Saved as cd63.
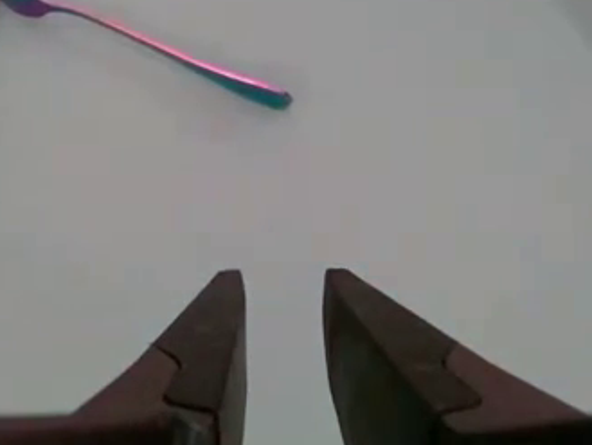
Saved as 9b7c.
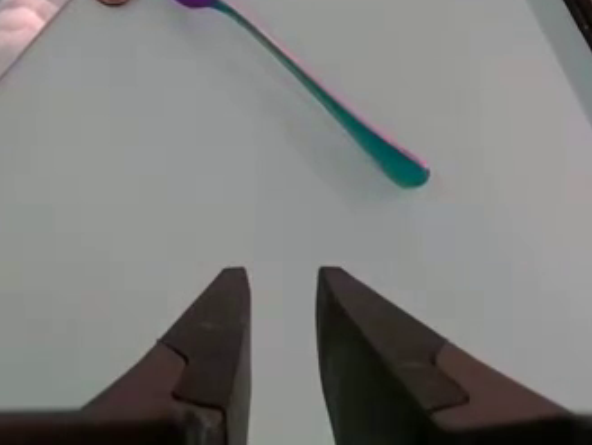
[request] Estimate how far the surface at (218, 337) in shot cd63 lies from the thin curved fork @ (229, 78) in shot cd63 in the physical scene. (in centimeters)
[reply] Around 24.5cm, point to point.
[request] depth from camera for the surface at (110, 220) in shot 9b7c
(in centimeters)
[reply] Depth: 24.8cm.
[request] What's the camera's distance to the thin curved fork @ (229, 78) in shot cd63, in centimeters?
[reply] 30.3cm, roughly.
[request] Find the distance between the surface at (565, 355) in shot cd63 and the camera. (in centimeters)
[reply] Close to 29.7cm.
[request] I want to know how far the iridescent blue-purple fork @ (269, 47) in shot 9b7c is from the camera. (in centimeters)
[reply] 30.7cm, roughly.
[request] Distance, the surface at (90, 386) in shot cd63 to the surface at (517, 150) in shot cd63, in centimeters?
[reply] It comes to 24.6cm.
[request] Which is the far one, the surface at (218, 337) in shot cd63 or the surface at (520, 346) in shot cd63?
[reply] Looks like the surface at (520, 346) in shot cd63.
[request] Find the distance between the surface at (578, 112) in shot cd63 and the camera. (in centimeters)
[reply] It's roughly 31.1cm from the lens.
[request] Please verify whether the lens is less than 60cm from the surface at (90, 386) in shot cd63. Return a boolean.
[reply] true
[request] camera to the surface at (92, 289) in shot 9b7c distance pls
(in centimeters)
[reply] About 23.6cm from the camera.
